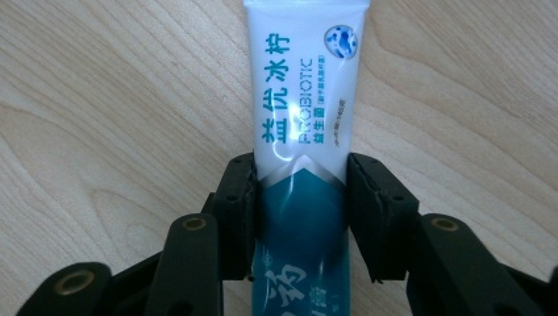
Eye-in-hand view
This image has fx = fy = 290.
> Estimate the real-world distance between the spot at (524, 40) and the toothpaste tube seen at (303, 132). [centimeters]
~10.2 centimeters
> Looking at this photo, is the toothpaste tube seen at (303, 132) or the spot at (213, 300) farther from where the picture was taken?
the toothpaste tube seen at (303, 132)
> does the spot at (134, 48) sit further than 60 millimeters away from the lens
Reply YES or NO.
YES
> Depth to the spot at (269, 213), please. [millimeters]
~82 millimeters
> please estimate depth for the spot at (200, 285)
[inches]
~2.0 inches
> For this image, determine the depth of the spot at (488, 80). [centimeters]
~11.2 centimeters
